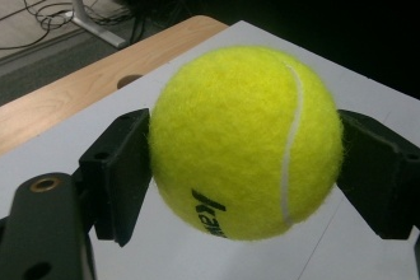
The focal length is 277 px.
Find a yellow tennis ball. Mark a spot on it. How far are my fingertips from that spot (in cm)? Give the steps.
Where the fingertips would meet: pixel (236, 140), depth ~ 10.8 cm
Yellow tennis ball: pixel (244, 142), depth ~ 7.9 cm
Forward = object depth - fingertip depth = 7.9 - 10.8 = -2.9 cm
Right of the fingertips ~ 0.1 cm
Down from the fingertips ~ 0.2 cm
Straight-line distance = sqrt(forward**2 + right**2 + down**2) = sqrt((-2.9)**2 + 0.1**2 + 0.2**2) = 2.9 cm
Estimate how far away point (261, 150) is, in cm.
7.9
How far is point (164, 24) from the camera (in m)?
1.78
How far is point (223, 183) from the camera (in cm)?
8.4
